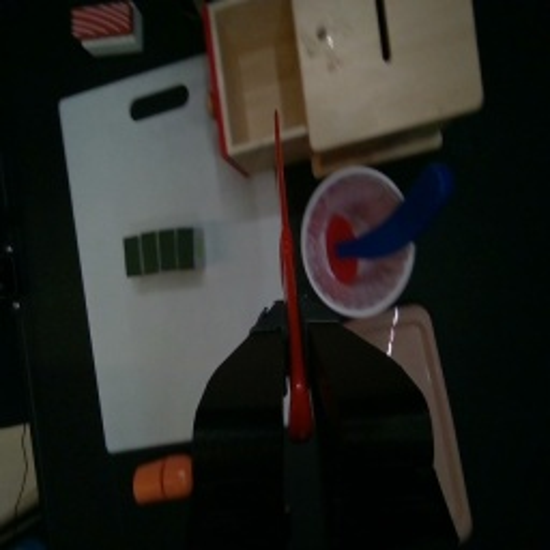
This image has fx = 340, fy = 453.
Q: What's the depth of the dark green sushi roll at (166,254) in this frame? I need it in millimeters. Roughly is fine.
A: about 392 mm
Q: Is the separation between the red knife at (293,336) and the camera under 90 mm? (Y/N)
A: N
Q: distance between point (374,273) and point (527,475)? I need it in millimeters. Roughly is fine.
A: about 250 mm
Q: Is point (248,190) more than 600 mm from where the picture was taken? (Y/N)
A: N
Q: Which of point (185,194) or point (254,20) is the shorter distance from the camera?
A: point (254,20)
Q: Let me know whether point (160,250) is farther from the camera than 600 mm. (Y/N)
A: N
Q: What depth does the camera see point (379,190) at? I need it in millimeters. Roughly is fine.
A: about 346 mm
